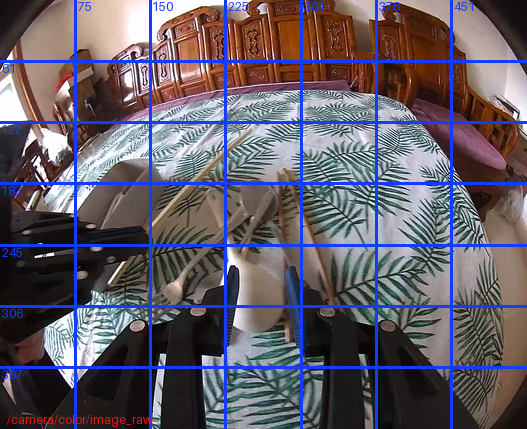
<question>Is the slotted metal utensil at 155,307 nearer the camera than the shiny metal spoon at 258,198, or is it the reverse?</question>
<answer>The slotted metal utensil</answer>
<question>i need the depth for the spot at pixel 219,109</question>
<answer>0.491 m</answer>
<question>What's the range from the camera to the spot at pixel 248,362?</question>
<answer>0.138 m</answer>
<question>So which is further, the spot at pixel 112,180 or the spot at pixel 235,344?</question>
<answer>The spot at pixel 112,180</answer>
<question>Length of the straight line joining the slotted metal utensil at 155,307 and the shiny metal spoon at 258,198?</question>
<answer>0.166 m</answer>
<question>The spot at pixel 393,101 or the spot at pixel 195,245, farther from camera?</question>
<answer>The spot at pixel 393,101</answer>
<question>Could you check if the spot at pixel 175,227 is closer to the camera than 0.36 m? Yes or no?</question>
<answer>Yes</answer>
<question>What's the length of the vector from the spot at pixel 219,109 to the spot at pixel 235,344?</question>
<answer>0.546 m</answer>
